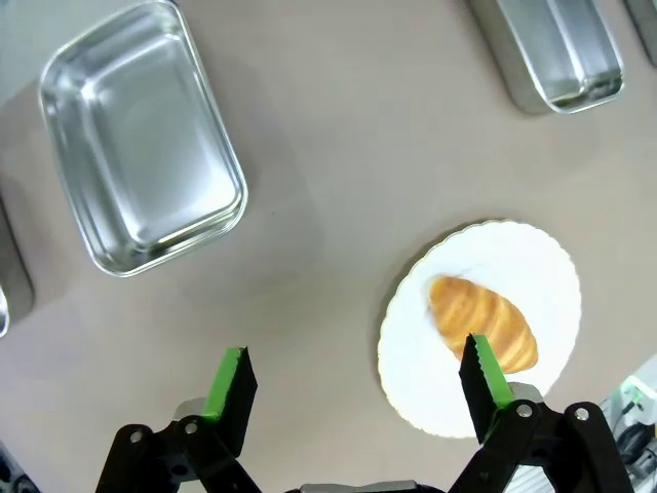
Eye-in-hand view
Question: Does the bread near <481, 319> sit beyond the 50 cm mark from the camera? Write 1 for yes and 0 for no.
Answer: 0

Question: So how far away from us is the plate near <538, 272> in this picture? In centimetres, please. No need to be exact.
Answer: The plate near <538, 272> sits about 32 cm away.

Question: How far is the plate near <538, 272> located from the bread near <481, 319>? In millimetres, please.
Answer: Best guess: 86 mm.

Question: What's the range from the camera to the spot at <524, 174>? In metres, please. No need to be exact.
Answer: Depth: 0.31 m.

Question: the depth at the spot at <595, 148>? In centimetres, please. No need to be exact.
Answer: I'd estimate 32 cm.

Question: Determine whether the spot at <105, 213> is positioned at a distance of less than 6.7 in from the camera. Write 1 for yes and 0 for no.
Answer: 0

